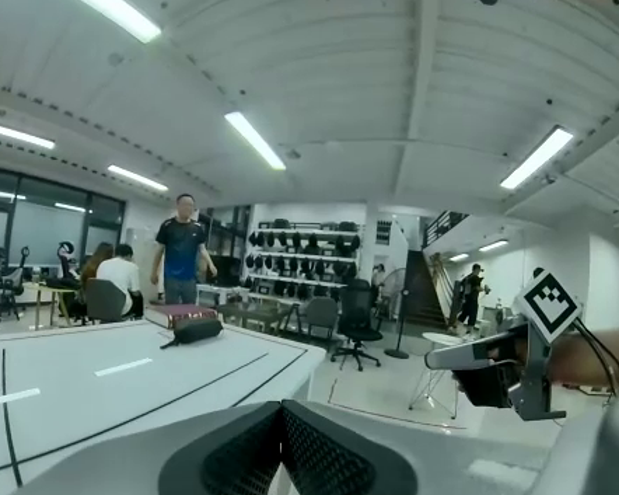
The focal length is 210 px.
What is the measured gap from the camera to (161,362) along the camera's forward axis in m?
0.33

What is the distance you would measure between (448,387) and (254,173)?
4.45 meters

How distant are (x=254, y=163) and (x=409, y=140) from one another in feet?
7.93

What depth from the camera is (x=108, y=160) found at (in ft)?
9.31

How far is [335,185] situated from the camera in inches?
161.67

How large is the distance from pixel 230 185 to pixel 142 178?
71.51 inches

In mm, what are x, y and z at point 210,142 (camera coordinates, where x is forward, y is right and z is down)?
(2921, -1425, -1646)

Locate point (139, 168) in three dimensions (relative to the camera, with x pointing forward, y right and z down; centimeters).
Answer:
(313.3, -300.5, -159.1)

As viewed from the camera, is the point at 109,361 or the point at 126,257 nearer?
the point at 109,361

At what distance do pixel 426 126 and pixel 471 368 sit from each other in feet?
9.29

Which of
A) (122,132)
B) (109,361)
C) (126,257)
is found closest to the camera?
(109,361)

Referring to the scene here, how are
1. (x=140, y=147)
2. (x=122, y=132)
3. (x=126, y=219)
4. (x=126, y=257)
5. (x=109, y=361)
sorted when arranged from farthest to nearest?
(x=126, y=219)
(x=140, y=147)
(x=122, y=132)
(x=126, y=257)
(x=109, y=361)

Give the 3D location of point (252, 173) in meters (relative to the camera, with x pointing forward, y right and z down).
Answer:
(3.889, -1.031, -1.426)

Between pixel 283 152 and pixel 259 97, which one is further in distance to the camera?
pixel 283 152

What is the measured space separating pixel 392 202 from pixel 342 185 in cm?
97.3

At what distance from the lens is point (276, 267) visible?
3.70 m

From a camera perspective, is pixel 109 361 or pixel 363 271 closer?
pixel 109 361

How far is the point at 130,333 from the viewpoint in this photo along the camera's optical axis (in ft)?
1.45

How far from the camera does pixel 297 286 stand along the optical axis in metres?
3.55

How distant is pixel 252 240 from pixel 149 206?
10.733ft

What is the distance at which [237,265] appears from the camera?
125.99 inches

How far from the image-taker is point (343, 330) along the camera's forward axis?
259.4cm

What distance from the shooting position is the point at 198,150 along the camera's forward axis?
10.260 feet
